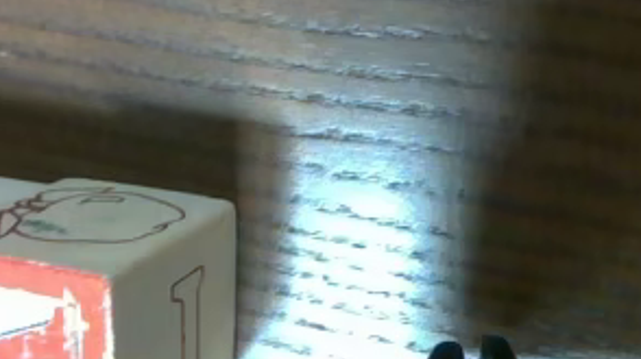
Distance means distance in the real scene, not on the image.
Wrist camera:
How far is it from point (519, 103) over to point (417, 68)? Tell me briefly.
Estimated: 1.5cm.
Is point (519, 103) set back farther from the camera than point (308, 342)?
no
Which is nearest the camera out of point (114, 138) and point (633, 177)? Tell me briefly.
Point (633, 177) is in front.
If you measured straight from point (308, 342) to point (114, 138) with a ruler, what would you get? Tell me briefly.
My estimate is 4.4cm.
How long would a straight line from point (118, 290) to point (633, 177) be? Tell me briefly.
Roughly 6.5cm in a straight line.
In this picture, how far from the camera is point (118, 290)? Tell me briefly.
Depth: 8.9cm.
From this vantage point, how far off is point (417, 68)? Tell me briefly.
I'd say 9.7cm.
